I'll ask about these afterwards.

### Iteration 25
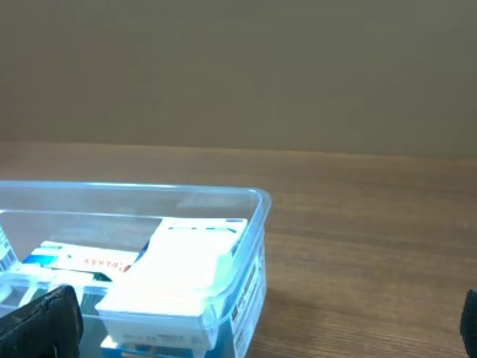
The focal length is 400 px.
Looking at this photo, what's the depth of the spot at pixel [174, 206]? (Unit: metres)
0.384 m.


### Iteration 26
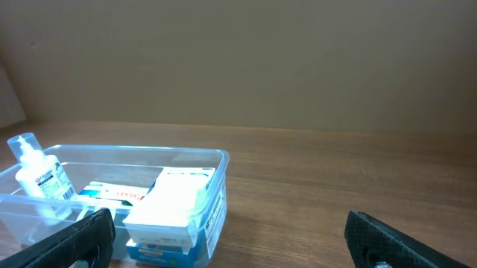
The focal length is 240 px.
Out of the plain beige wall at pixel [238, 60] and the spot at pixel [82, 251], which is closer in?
The spot at pixel [82, 251].

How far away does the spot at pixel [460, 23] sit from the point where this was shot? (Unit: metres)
0.433 m.

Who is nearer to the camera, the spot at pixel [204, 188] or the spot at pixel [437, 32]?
The spot at pixel [204, 188].

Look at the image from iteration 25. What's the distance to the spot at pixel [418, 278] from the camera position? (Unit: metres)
0.354 m.

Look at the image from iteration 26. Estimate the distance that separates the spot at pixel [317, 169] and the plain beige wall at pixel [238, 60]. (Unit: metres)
0.308 m.

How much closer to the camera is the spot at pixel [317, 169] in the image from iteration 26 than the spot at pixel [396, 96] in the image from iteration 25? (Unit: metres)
0.095 m.

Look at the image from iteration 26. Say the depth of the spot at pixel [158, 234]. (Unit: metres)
0.251 m.

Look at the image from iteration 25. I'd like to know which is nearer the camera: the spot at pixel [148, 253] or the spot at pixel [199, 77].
The spot at pixel [148, 253].

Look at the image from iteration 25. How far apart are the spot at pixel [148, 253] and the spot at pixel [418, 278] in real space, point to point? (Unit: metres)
0.239 m.

